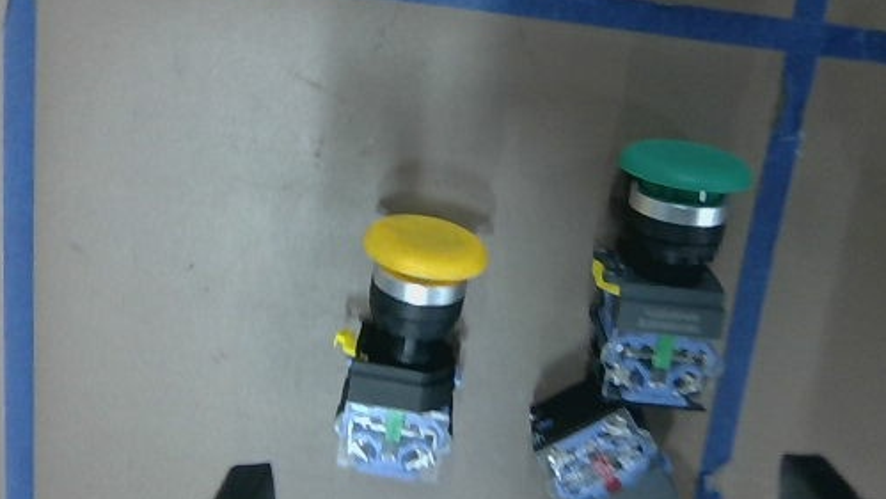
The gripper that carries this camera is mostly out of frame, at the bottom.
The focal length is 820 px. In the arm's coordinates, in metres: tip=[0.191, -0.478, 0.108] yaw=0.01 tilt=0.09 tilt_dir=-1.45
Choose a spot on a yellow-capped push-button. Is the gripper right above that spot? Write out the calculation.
Yellow-capped push-button: pixel (421, 249)
Spot straight below the gripper: (491, 283)
Gap right in the image ≈ -0.021 m
Gap up in the image ≈ 0.021 m
Image right, in the arm's axes = (cos(yaw), sin(yaw)) = (cos(0.01), sin(0.01)) = (1.000, 0.010)
Image up, in the arm's axes = (-sin(yaw), cos(yaw)) = (-0.010, 1.000)
Move = gap right × image right + gap up × image up = -0.021 × (1.000, 0.010) + 0.021 × (-0.010, 1.000) = (-0.021, 0.021) m
New position = tip + move = (0.191, -0.478) + (-0.021, 0.021) = (0.170, -0.457) m
Length of the move = √((-0.021)² + 0.021²) = 0.030 m
Lined up (within 0.02 m)? 0.030 ≥ 0.02, so no
